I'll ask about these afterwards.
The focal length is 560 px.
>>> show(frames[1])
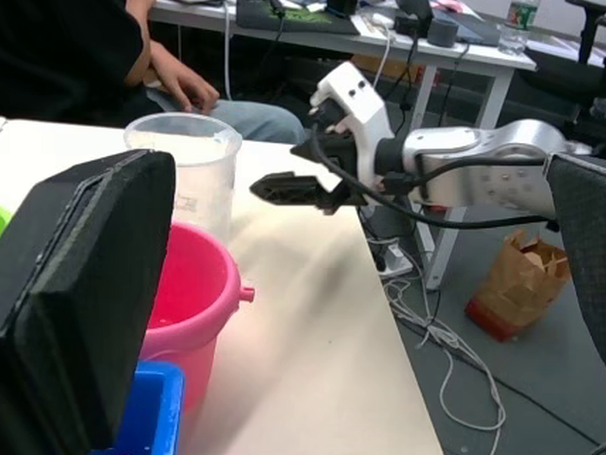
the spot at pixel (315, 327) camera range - 402 millimetres
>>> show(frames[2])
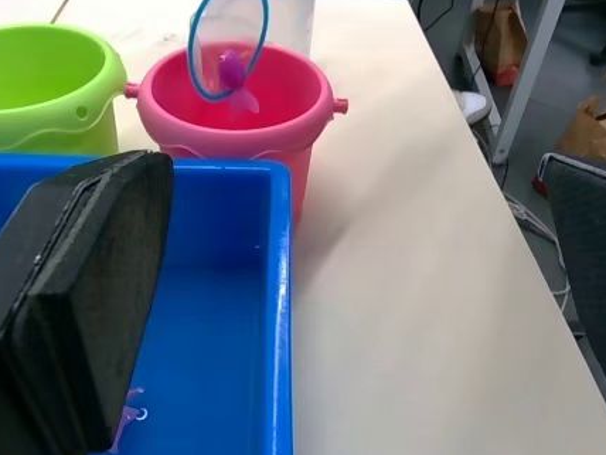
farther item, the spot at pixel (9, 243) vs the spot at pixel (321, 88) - the spot at pixel (321, 88)
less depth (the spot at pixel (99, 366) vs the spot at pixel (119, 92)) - the spot at pixel (99, 366)
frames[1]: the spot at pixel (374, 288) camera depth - 418 millimetres
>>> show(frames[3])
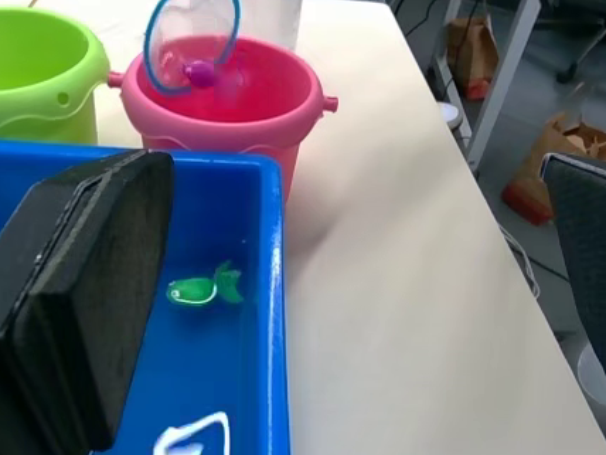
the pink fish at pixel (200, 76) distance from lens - 304 millimetres
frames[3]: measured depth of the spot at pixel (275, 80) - 310 millimetres
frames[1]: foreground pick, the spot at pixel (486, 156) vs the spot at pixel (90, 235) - the spot at pixel (90, 235)
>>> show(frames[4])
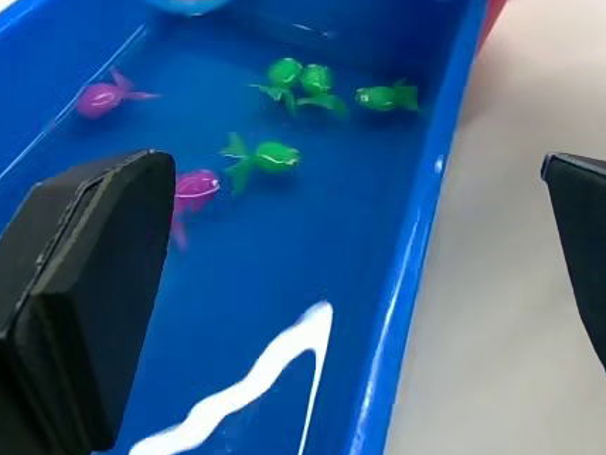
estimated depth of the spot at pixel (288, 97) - 278 millimetres
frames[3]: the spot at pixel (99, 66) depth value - 285 millimetres
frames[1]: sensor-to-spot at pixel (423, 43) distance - 1095 millimetres
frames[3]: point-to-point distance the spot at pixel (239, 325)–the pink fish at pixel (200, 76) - 139 millimetres
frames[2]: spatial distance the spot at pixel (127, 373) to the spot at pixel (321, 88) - 227 millimetres
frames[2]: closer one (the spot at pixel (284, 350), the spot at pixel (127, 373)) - the spot at pixel (127, 373)
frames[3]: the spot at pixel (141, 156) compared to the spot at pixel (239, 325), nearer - the spot at pixel (141, 156)
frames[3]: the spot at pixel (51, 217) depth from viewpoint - 65 millimetres
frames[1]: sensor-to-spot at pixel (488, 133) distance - 400 millimetres
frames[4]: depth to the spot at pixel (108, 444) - 72 millimetres
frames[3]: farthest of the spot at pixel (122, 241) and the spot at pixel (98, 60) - the spot at pixel (98, 60)
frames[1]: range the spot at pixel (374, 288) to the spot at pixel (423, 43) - 817 millimetres
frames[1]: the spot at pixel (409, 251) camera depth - 1578 millimetres
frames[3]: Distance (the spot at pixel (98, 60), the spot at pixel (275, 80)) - 93 millimetres
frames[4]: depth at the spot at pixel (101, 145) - 245 millimetres
